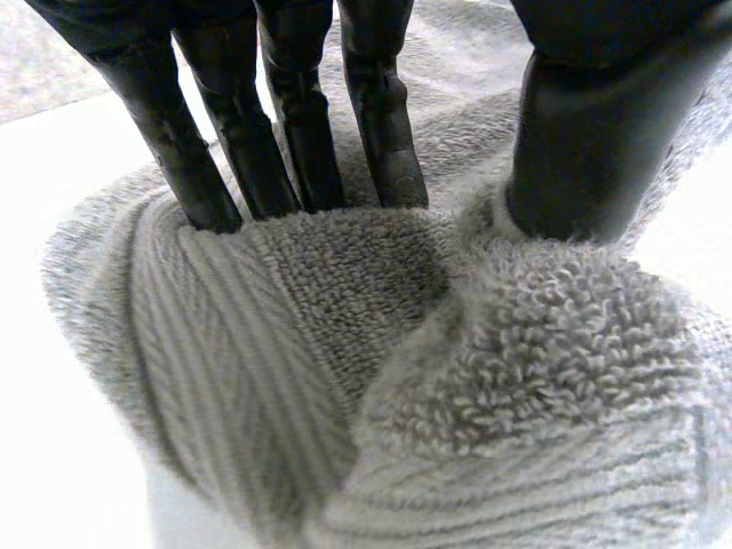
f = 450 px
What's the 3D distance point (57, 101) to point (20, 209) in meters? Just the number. 0.282
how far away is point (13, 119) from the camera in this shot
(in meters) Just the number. 0.562
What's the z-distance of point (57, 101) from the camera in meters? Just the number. 0.578
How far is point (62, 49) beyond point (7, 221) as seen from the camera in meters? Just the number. 0.192
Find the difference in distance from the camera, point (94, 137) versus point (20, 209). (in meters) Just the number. 0.101
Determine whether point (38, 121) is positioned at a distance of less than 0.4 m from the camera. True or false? False.
